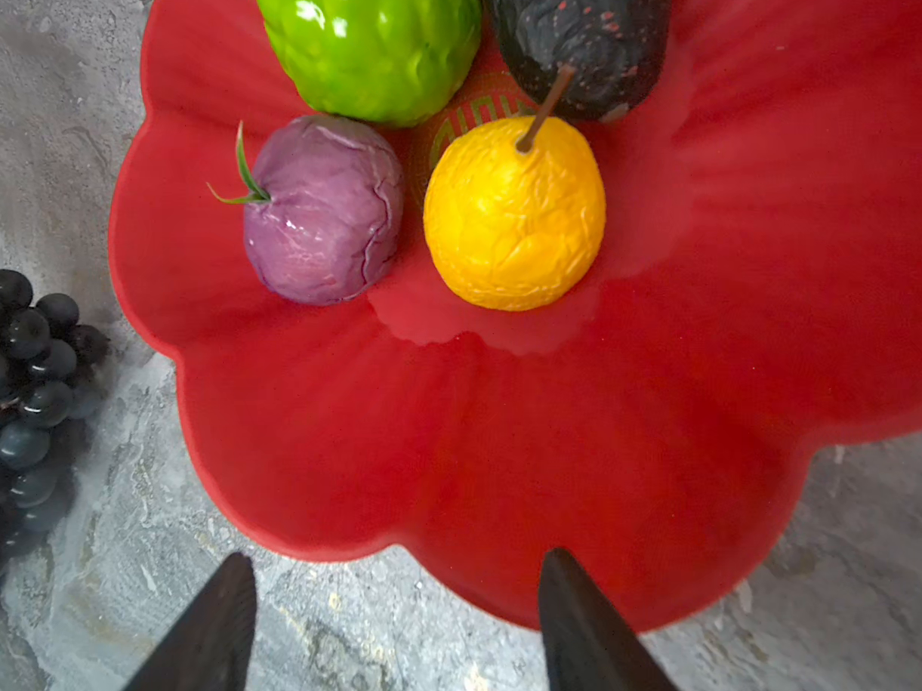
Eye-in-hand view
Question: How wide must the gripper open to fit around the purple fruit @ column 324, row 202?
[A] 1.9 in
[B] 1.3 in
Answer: A

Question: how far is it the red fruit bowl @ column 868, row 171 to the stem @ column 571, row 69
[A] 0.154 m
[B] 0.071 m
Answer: B

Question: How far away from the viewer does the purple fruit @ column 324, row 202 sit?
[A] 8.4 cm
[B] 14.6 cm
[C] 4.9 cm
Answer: B

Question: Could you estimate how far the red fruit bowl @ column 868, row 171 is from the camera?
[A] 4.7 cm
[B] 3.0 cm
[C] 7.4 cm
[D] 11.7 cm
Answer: D

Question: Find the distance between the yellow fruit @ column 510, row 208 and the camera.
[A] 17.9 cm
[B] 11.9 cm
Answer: B

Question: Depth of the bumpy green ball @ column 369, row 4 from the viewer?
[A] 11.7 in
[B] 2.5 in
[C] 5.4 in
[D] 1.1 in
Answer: C

